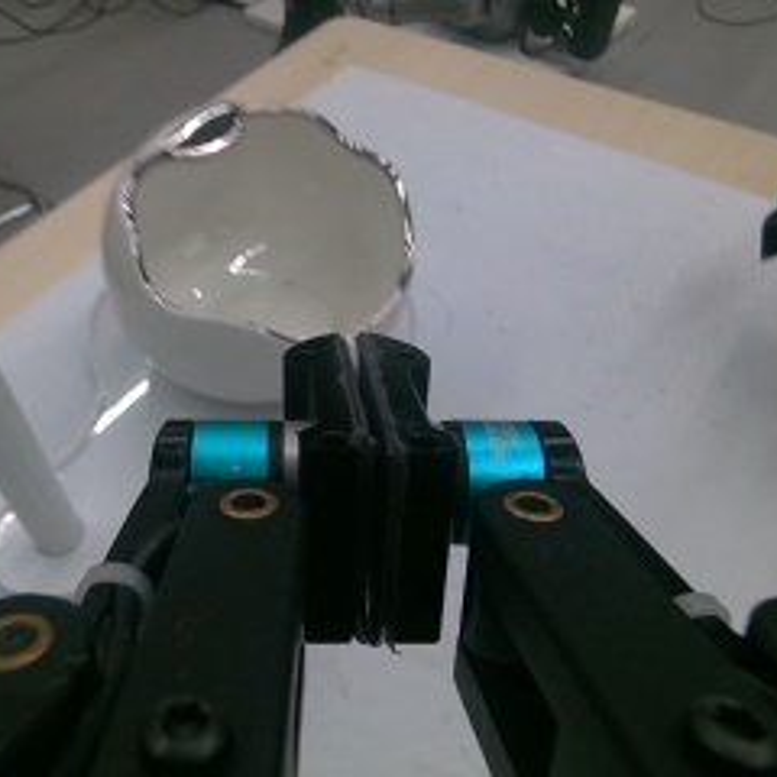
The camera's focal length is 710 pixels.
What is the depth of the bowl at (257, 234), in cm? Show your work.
Actual size ≈ 13.6 cm
Opposite edges: (128, 329), (377, 155)
Size in pixels = √((377 − 128)² + (329 − 155)²) = 304 px
Distance from the camera = focal length × actual size / size in pixels = 710 × 13.6 / 304 = 31.8 cm
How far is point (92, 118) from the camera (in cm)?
166.1
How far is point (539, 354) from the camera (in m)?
0.36
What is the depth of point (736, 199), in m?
0.44
